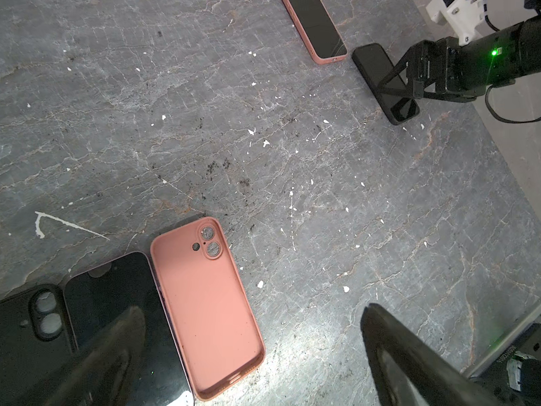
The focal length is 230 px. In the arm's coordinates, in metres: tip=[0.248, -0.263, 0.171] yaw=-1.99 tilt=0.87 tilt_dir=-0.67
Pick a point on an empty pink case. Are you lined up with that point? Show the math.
Empty pink case: at (208, 302)
Where the gripper would land if lowered straight down: (212, 301)
Gap right in the image ≈ -0.003 m
Gap up in the image ≈ 0.000 m
Image right, in the arm's axes = (cos(yaw), sin(yaw)) = (cos(-1.99), sin(-1.99)) = (-0.407, -0.913)
Image up, in the arm's axes = (-sin(yaw), cos(yaw)) = (0.913, -0.407)
Move = gap right × image right + gap up × image up = -0.003 × (-0.407, -0.913) + 0.000 × (0.913, -0.407) = (0.001, 0.003) m
New position = tip + move = (0.248, -0.263) + (0.001, 0.003) = (0.249, -0.260) m
Length of the move = √(0.001² + 0.003²) = 0.003 m
Lined up (within 0.02 m)? 0.003 < 0.02, so yes
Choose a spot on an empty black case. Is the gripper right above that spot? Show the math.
Empty black case: at (11, 344)
Where the gripper would land if lowered straight down: (212, 301)
Gap right in the image ≈ -0.160 m
Gap up in the image ≈ -0.027 m
Image right, in the arm's axes = (cos(yaw), sin(yaw)) = (cos(-1.99), sin(-1.99)) = (-0.407, -0.913)
Image up, in the arm's axes = (-sin(yaw), cos(yaw)) = (0.913, -0.407)
Move = gap right × image right + gap up × image up = -0.160 × (-0.407, -0.913) + (-0.027) × (0.913, -0.407) = (0.040, 0.157) m
New position = tip + move = (0.248, -0.263) + (0.040, 0.157) = (0.288, -0.106) m
Length of the move = √(0.040² + 0.157²) = 0.162 m
Lined up (within 0.02 m)? 0.162 ≥ 0.02, so no
